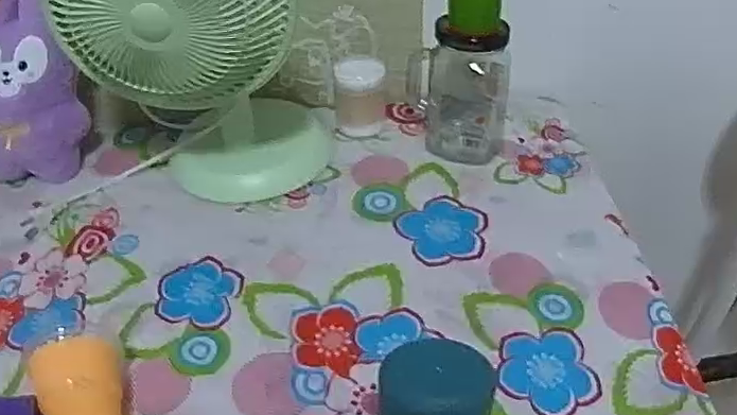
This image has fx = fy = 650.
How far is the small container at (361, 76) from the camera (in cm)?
69.9
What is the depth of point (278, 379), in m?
0.474
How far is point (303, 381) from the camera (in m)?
0.470
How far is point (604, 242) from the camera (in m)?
0.556
